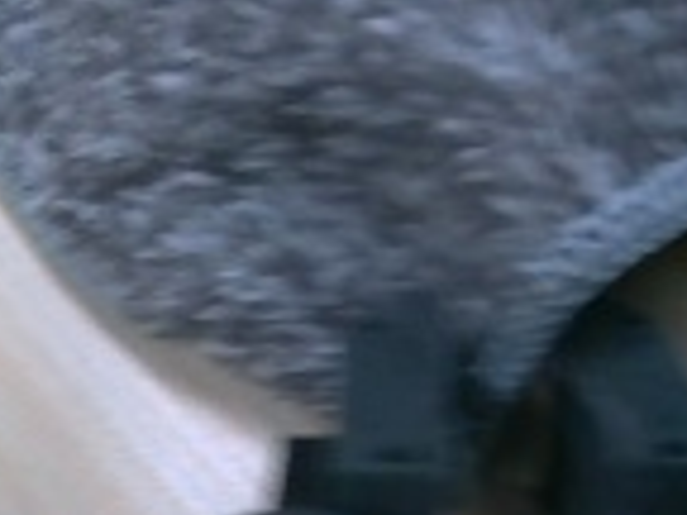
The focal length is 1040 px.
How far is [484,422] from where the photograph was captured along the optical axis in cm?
9.2

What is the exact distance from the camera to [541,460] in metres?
0.090

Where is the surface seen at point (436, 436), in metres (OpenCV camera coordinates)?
(0.007, 0.014, 0.078)

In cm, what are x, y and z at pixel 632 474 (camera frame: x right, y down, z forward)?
(2.1, 1.6, 7.3)

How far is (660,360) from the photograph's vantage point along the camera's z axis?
85 millimetres

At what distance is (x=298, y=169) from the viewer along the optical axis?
115mm

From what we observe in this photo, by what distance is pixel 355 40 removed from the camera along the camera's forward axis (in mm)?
121

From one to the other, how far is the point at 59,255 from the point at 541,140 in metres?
0.059

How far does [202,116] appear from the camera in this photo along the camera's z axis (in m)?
0.123

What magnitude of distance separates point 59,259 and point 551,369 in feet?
0.209

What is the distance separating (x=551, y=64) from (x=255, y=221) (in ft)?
0.123

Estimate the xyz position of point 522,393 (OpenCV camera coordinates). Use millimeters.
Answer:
(16, 12, 92)

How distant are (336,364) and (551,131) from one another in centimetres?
3.3

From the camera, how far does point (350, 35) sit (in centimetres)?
12.2

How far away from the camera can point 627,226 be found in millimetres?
90

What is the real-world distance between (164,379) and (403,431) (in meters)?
0.042

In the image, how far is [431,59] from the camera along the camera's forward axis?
0.116m

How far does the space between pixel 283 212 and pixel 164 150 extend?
0.019 metres
